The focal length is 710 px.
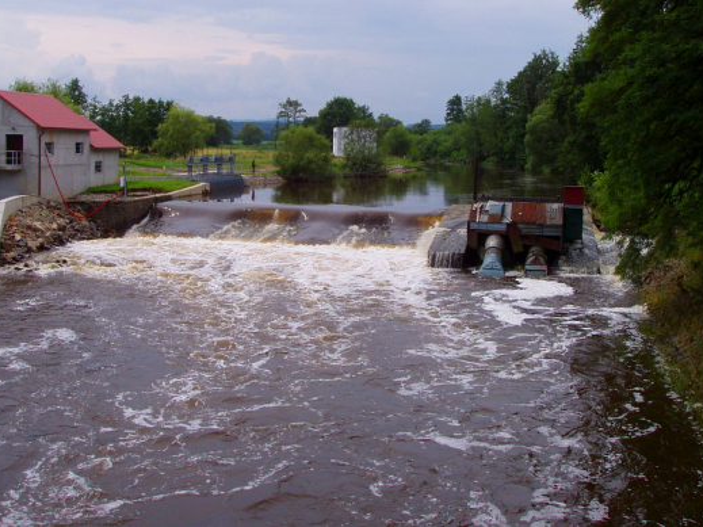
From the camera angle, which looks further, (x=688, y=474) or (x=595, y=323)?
(x=595, y=323)

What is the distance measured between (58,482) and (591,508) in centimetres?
642

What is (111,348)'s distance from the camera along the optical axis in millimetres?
14050

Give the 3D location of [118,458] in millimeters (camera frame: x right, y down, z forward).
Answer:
(-3080, 2578, 9442)

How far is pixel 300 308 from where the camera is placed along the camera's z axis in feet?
56.0

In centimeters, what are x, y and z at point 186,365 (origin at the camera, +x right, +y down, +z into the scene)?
(-302, 185, 1304)

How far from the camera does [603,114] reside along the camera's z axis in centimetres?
1319

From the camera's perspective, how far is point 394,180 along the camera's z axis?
64566 millimetres

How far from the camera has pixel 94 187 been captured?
31.9 m

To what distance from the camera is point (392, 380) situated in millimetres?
12337

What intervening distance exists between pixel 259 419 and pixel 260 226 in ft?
54.9

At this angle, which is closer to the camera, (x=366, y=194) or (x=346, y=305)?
(x=346, y=305)

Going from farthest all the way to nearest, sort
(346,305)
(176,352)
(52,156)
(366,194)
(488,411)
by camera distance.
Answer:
1. (366,194)
2. (52,156)
3. (346,305)
4. (176,352)
5. (488,411)

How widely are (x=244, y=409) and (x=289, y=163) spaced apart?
170 ft

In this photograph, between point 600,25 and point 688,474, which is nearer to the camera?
point 688,474

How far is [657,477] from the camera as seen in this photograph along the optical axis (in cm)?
882

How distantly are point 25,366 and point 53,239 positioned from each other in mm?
13252

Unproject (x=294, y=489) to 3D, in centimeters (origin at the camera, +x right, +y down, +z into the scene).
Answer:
(-69, 276, 873)

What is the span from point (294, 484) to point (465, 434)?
2.69 m

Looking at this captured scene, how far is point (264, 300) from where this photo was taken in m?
17.8

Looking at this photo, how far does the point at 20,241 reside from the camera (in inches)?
916

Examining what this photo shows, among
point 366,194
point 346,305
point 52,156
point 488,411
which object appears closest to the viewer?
point 488,411

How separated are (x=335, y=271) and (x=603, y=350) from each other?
9051 millimetres
